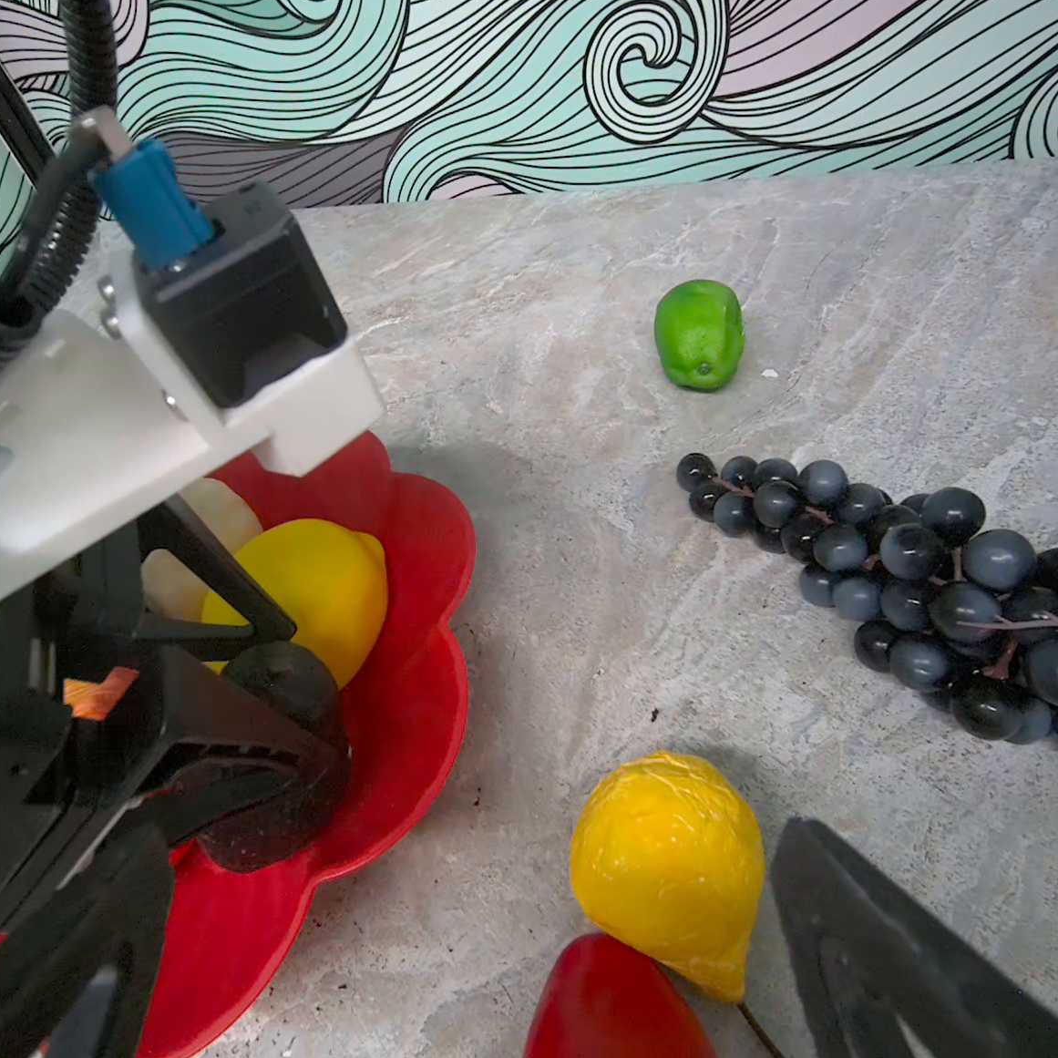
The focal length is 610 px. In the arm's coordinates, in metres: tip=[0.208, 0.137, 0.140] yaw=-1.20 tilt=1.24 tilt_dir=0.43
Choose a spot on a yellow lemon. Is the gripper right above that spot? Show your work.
Yellow lemon: at (667, 867)
Going straight down, the gripper lands at: (536, 988)
Error right in the picture ≈ 0.040 m
Error up in the picture ≈ 0.020 m
Picture right, in the arm's axes = (cos(yaw), sin(yaw)) = (cos(-1.20), sin(-1.20)) = (0.362, -0.932)
Picture up, in the arm's axes = (-sin(yaw), cos(yaw)) = (0.932, 0.362)
Move = error right * picture right + error up * picture up = 0.040 * (0.362, -0.932) + 0.020 * (0.932, 0.362) = (0.033, -0.030) m
New position = tip + move = (0.208, 0.137) + (0.033, -0.030) = (0.241, 0.107) m
Length of the move = sqrt(0.033^2 + (-0.030)^2) = 0.045 m
Lined up (within 0.02 m)? 0.045 >= 0.02, so no
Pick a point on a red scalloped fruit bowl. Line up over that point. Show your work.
Red scalloped fruit bowl: at (405, 701)
Going straight down, the gripper lands at: (536, 988)
Error right in the picture ≈ -0.043 m
Error up in the picture ≈ 0.086 m
Picture right, in the arm's axes = (cos(yaw), sin(yaw)) = (cos(-1.20), sin(-1.20)) = (0.362, -0.932)
Picture up, in the arm's axes = (-sin(yaw), cos(yaw)) = (0.932, 0.362)
Move = error right * picture right + error up * picture up = -0.043 * (0.362, -0.932) + 0.086 * (0.932, 0.362) = (0.065, 0.071) m
New position = tip + move = (0.208, 0.137) + (0.065, 0.071) = (0.273, 0.208) m
Length of the move = sqrt(0.065^2 + 0.071^2) = 0.096 m
Lined up before the move (within 0.02 m)? 0.096 >= 0.02, so no
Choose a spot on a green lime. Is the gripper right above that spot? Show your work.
Green lime: at (697, 324)
Going straight down, the gripper lands at: (536, 988)
Error right in the picture ≈ 0.112 m
Error up in the picture ≈ 0.264 m
Picture right, in the arm's axes = (cos(yaw), sin(yaw)) = (cos(-1.20), sin(-1.20)) = (0.362, -0.932)
Picture up, in the arm's axes = (-sin(yaw), cos(yaw)) = (0.932, 0.362)
Move = error right * picture right + error up * picture up = 0.112 * (0.362, -0.932) + 0.264 * (0.932, 0.362) = (0.287, -0.009) m
New position = tip + move = (0.208, 0.137) + (0.287, -0.009) = (0.495, 0.128) m
Length of the move = sqrt(0.287^2 + (-0.009)^2) = 0.287 m
Lined up (within 0.02 m)? 0.287 >= 0.02, so no
